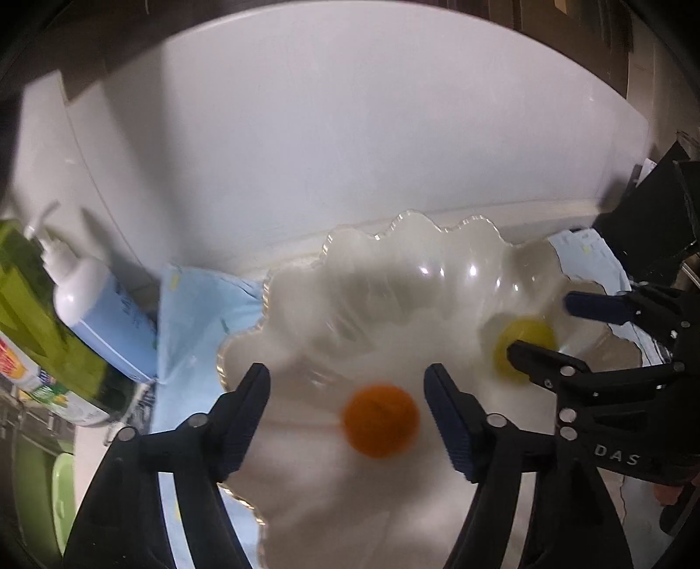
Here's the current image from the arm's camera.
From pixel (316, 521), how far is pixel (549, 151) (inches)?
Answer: about 14.8 in
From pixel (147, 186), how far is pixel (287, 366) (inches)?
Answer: about 6.6 in
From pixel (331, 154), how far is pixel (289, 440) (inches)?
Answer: about 7.6 in
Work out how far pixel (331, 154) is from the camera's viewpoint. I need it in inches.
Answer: about 6.7 in
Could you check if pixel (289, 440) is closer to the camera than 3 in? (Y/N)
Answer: N
